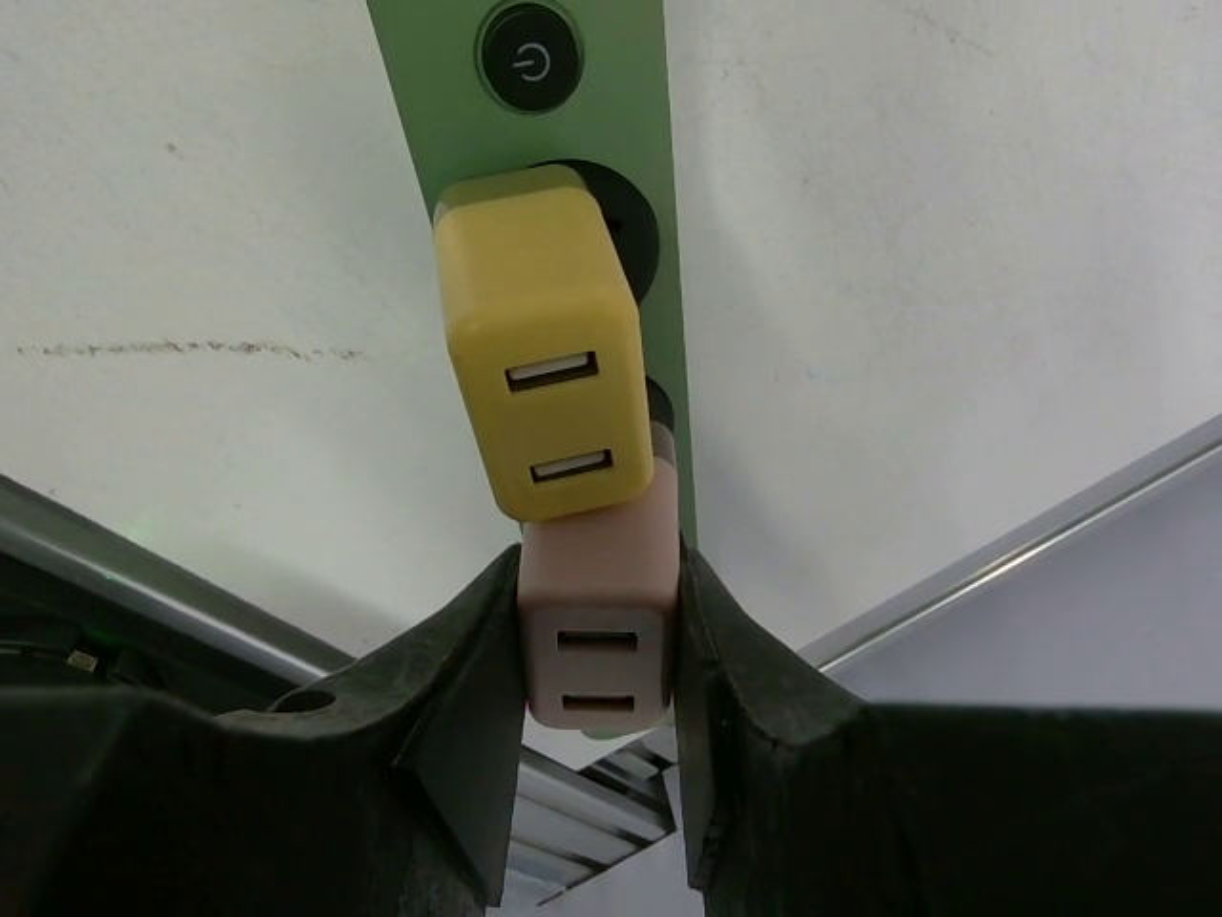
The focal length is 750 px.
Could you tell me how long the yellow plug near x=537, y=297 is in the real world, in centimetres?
5.7 cm
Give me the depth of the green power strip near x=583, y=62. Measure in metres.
0.121 m
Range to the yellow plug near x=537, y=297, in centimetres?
9.9 cm
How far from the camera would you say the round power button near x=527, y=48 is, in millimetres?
117 mm
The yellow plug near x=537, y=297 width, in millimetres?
25 mm
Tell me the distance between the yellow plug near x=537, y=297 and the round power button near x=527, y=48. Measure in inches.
1.8 in
